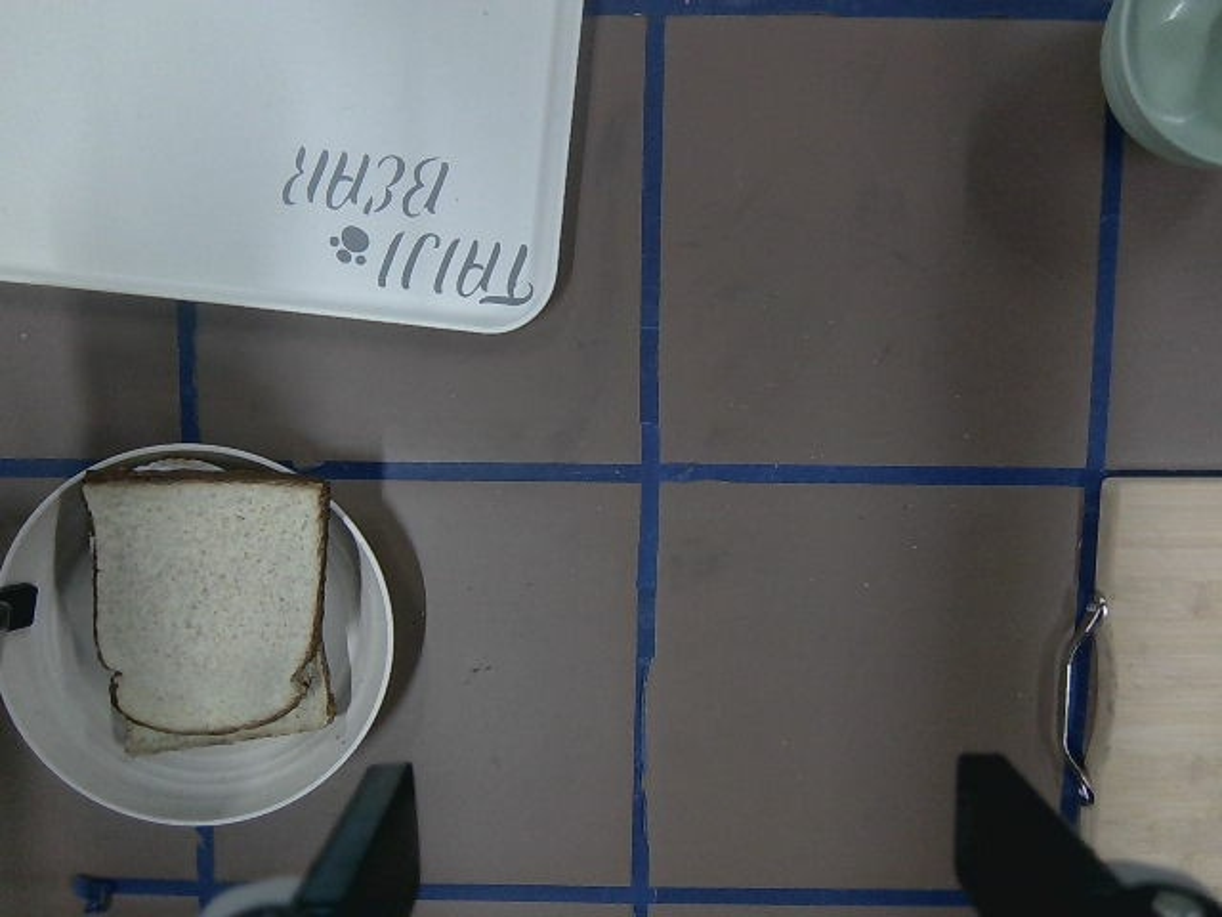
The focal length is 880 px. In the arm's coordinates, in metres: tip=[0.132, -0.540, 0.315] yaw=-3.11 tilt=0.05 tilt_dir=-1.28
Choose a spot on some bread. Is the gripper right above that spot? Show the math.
Bread: pixel (210, 562)
Going straight down, the gripper lands at: (647, 540)
Gap right in the image: about -0.219 m
Gap up in the image: about -0.002 m
Image right, in the arm's axes = (cos(yaw), sin(yaw)) = (cos(-3.11), sin(-3.11)) = (-1.000, -0.032)
Image up, in the arm's axes = (-sin(yaw), cos(yaw)) = (0.032, -1.000)
Move = gap right * image right + gap up * image up = -0.219 * (-1.000, -0.032) + (-0.002) * (0.032, -1.000) = (0.219, 0.009) m
Target = tip + move = (0.132, -0.540) + (0.219, 0.009) = (0.351, -0.531) m
Length of the move = sqrt(0.219^2 + 0.009^2) = 0.219 m
Lined up (within 0.02 m)? 0.219 >= 0.02, so no
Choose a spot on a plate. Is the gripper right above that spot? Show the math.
Plate: pixel (52, 677)
Going straight down, the gripper lands at: (647, 540)
Gap right in the image: about -0.320 m
Gap up in the image: about -0.067 m
Image right, in the arm's axes = (cos(yaw), sin(yaw)) = (cos(-3.11), sin(-3.11)) = (-1.000, -0.032)
Image up, in the arm's axes = (-sin(yaw), cos(yaw)) = (0.032, -1.000)
Move = gap right * image right + gap up * image up = -0.320 * (-1.000, -0.032) + (-0.067) * (0.032, -1.000) = (0.318, 0.077) m
Target = tip + move = (0.132, -0.540) + (0.318, 0.077) = (0.450, -0.463) m
Length of the move = sqrt(0.318^2 + 0.077^2) = 0.327 m
Lined up (within 0.02 m)? 0.327 >= 0.02, so no
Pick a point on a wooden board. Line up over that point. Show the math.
Wooden board: pixel (1156, 749)
Going straight down, the gripper lands at: (647, 540)
Gap right in the image: about 0.272 m
Gap up in the image: about -0.119 m
Image right, in the arm's axes = (cos(yaw), sin(yaw)) = (cos(-3.11), sin(-3.11)) = (-1.000, -0.032)
Image up, in the arm's axes = (-sin(yaw), cos(yaw)) = (0.032, -1.000)
Move = gap right * image right + gap up * image up = 0.272 * (-1.000, -0.032) + (-0.119) * (0.032, -1.000) = (-0.276, 0.110) m
Target = tip + move = (0.132, -0.540) + (-0.276, 0.110) = (-0.144, -0.430) m
Length of the move = sqrt((-0.276)^2 + 0.110^2) = 0.297 m
Lined up before moving (within 0.02 m)? 0.297 >= 0.02, so no
